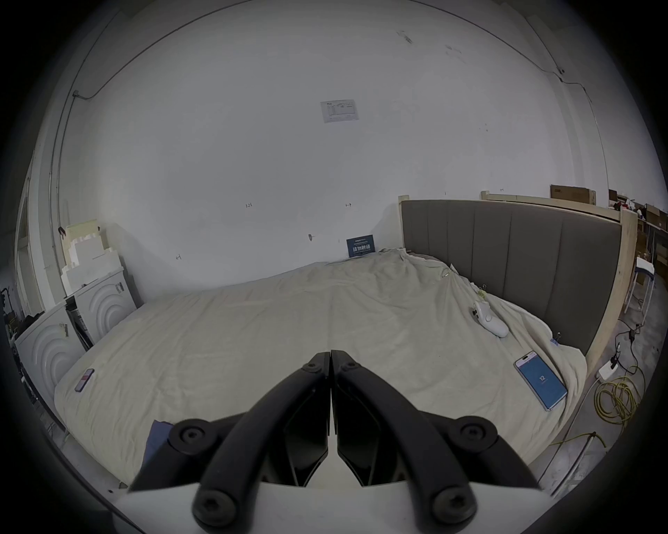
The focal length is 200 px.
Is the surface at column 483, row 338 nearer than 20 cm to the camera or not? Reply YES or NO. NO
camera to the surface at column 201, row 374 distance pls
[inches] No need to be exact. about 17 in
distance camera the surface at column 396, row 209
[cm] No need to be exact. about 122 cm
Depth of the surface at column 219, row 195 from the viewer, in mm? about 1051 mm
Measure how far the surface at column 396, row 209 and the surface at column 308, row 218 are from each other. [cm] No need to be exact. about 57 cm
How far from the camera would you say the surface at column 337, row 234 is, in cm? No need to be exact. about 122 cm
